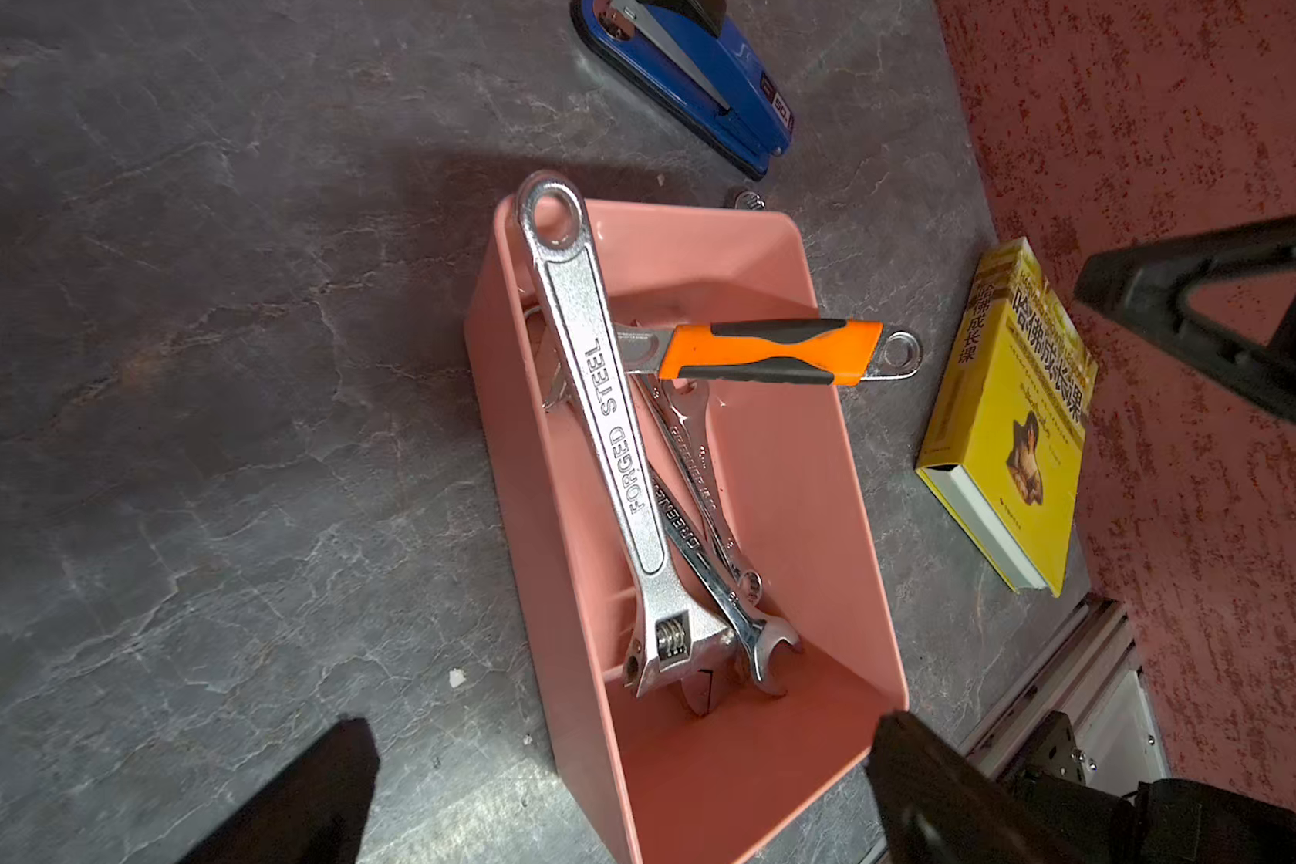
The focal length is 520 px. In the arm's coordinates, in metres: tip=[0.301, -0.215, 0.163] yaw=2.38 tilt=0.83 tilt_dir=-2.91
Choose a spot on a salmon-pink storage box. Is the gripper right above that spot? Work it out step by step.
Salmon-pink storage box: pixel (688, 788)
Spot straight below the gripper: (442, 635)
Gap right in the picture: about 0.098 m
Gap up in the picture: about -0.060 m
Picture right, in the arm's axes = (cos(yaw), sin(yaw)) = (cos(2.38), sin(2.38)) = (-0.724, 0.690)
Picture up, in the arm's axes = (-sin(yaw), cos(yaw)) = (-0.690, -0.724)
Move = gap right * picture right + gap up * picture up = 0.098 * (-0.724, 0.690) + (-0.060) * (-0.690, -0.724) = (-0.030, 0.111) m
New position = tip + move = (0.301, -0.215) + (-0.030, 0.111) = (0.271, -0.104) m
Length of the move = sqrt((-0.030)^2 + 0.111^2) = 0.115 m
Lined up (within 0.02 m)? 0.115 >= 0.02, so no
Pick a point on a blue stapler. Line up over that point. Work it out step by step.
Blue stapler: pixel (663, 33)
Spot straight below the gripper: (442, 635)
Gap right in the picture: about 0.098 m
Gap up in the picture: about 0.313 m
Picture right, in the arm's axes = (cos(yaw), sin(yaw)) = (cos(2.38), sin(2.38)) = (-0.724, 0.690)
Picture up, in the arm's axes = (-sin(yaw), cos(yaw)) = (-0.690, -0.724)
Move = gap right * picture right + gap up * picture up = 0.098 * (-0.724, 0.690) + 0.313 * (-0.690, -0.724) = (-0.287, -0.159) m
New position = tip + move = (0.301, -0.215) + (-0.287, -0.159) = (0.014, -0.374) m
Length of the move = sqrt((-0.287)^2 + (-0.159)^2) = 0.328 m
Already lined up (within 0.02 m)? 0.328 >= 0.02, so no
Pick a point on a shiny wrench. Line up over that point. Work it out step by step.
Shiny wrench: pixel (683, 640)
Spot straight below the gripper: (442, 635)
Gap right in the picture: about 0.110 m
Gap up in the picture: about -0.007 m
Picture right, in the arm's axes = (cos(yaw), sin(yaw)) = (cos(2.38), sin(2.38)) = (-0.724, 0.690)
Picture up, in the arm's axes = (-sin(yaw), cos(yaw)) = (-0.690, -0.724)
Move = gap right * picture right + gap up * picture up = 0.110 * (-0.724, 0.690) + (-0.007) * (-0.690, -0.724) = (-0.075, 0.081) m
New position = tip + move = (0.301, -0.215) + (-0.075, 0.081) = (0.226, -0.134) m
Length of the move = sqrt((-0.075)^2 + 0.081^2) = 0.110 m
Already lined up (within 0.02 m)? 0.110 >= 0.02, so no
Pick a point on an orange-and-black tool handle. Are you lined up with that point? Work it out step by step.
Orange-and-black tool handle: pixel (811, 351)
Spot straight below the gripper: (442, 635)
Gap right in the picture: about 0.136 m
Gap up in the picture: about 0.117 m
Picture right, in the arm's axes = (cos(yaw), sin(yaw)) = (cos(2.38), sin(2.38)) = (-0.724, 0.690)
Picture up, in the arm's axes = (-sin(yaw), cos(yaw)) = (-0.690, -0.724)
Move = gap right * picture right + gap up * picture up = 0.136 * (-0.724, 0.690) + 0.117 * (-0.690, -0.724) = (-0.179, 0.009) m
New position = tip + move = (0.301, -0.215) + (-0.179, 0.009) = (0.122, -0.206) m
Length of the move = sqrt((-0.179)^2 + 0.009^2) = 0.179 m
Lined up (within 0.02 m)? 0.179 >= 0.02, so no
